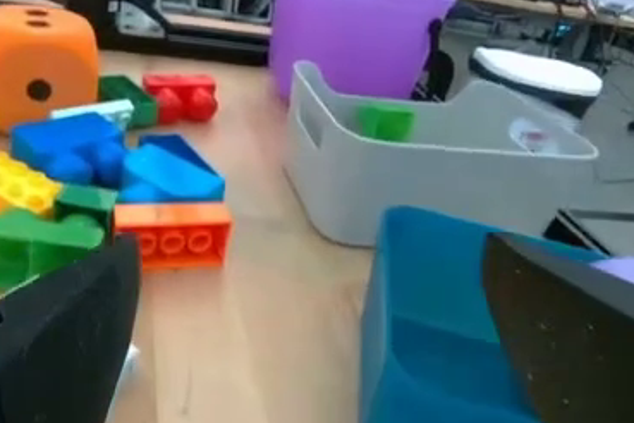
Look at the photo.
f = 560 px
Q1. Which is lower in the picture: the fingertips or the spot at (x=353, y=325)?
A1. the spot at (x=353, y=325)

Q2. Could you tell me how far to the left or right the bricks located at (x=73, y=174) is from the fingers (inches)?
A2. 4.8 inches to the left

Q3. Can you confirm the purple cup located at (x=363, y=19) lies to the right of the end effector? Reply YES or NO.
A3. YES

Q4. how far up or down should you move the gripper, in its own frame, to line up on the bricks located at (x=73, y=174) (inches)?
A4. 2.9 inches down

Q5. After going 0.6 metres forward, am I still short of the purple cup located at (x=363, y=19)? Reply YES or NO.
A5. NO

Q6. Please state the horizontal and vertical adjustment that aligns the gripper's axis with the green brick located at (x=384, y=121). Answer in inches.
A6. 3.4 inches to the right and 2.5 inches down

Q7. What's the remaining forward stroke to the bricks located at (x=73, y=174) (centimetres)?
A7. 22.1 centimetres

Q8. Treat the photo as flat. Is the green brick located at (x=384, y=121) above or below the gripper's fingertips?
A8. above

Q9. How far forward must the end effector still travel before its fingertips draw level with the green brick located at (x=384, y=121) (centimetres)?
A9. 30.8 centimetres

